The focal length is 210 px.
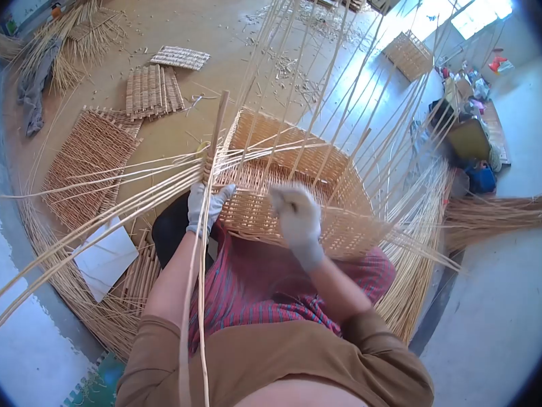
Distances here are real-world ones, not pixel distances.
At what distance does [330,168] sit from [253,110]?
1.579ft

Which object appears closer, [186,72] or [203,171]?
[203,171]

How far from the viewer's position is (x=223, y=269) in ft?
1.703

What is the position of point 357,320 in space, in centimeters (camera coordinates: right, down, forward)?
(17.1, 22.6, 33.4)

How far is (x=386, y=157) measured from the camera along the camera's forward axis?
4.160 feet

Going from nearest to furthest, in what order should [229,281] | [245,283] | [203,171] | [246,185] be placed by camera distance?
[203,171], [229,281], [245,283], [246,185]

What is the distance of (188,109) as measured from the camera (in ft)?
3.076

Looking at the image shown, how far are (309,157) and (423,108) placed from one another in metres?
1.907

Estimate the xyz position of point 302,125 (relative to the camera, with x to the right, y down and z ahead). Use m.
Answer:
(0.168, -0.410, 1.036)

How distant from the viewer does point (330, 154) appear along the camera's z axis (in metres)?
0.962

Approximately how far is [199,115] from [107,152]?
1.679 ft

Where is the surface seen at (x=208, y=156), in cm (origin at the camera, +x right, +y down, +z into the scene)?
(-13.9, -10.5, 43.9)

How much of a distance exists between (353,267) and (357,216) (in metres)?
0.183

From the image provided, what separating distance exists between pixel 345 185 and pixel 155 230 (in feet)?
2.703

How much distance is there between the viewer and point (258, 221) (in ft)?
1.859

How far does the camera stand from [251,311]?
1.523 feet

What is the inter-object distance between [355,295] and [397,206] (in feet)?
3.531

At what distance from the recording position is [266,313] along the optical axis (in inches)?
17.89

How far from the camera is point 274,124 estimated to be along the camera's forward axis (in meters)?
0.847

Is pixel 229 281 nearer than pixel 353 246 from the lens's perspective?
Yes

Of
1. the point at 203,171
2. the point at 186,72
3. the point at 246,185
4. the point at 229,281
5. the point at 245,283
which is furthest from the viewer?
the point at 186,72

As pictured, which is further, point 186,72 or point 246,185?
point 186,72

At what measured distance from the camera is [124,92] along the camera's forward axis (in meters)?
0.833
